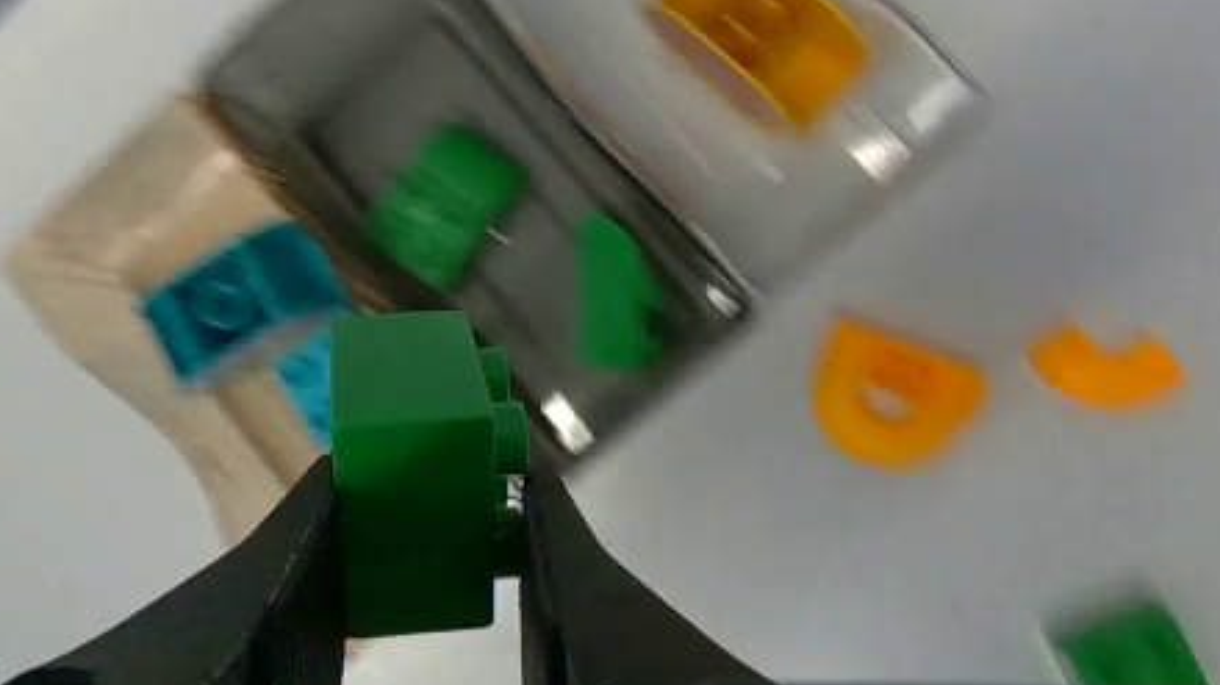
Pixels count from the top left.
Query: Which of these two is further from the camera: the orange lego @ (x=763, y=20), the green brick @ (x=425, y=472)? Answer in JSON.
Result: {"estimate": "orange lego"}
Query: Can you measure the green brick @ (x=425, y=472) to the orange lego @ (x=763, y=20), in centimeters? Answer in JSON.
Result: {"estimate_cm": 23.9}
